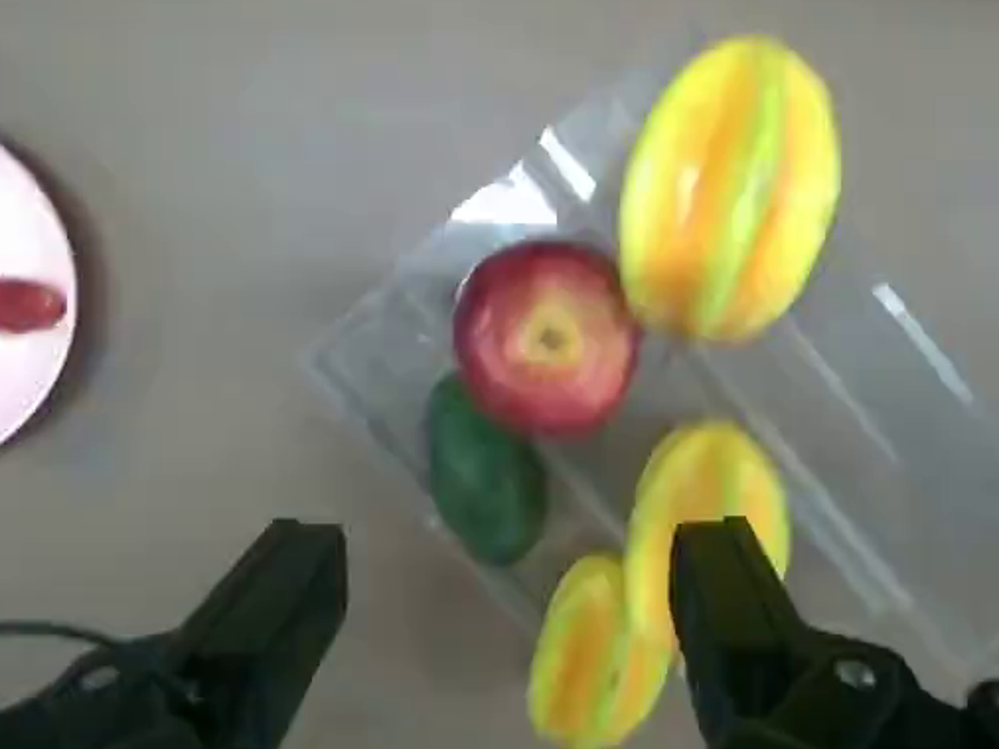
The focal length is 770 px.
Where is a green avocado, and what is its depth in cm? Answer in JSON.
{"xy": [488, 483], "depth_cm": 36.8}
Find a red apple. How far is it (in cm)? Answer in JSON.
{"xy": [545, 334], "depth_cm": 28.7}
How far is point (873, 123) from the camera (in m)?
0.45
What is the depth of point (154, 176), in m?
0.42
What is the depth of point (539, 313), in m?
0.29
